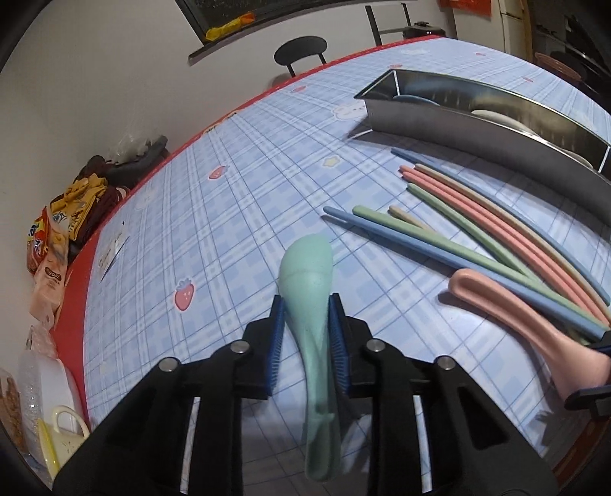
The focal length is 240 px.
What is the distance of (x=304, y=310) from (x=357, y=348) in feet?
0.147

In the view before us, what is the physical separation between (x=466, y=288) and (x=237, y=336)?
14.0 centimetres

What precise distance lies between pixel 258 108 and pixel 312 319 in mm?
379

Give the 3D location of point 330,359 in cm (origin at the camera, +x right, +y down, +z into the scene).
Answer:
(1.3, 6.0, 11.2)

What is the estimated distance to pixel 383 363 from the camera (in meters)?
0.066

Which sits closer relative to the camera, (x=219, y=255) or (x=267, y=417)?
(x=267, y=417)

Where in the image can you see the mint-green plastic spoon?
(309, 305)

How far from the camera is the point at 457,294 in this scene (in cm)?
10.1

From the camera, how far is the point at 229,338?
142 mm

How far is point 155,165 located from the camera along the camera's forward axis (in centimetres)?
77.2

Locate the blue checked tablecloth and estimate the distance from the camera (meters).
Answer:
(229,214), 0.212 meters

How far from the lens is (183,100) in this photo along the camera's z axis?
84.5cm

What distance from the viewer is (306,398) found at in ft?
0.349

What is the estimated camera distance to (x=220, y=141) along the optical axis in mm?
329

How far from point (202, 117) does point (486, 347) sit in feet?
4.097

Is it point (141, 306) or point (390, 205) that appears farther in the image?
point (141, 306)

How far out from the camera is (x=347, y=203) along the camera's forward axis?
0.170m

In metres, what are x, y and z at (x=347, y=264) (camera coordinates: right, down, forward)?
(0.026, 0.012, 0.143)

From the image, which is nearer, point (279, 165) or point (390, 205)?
point (390, 205)
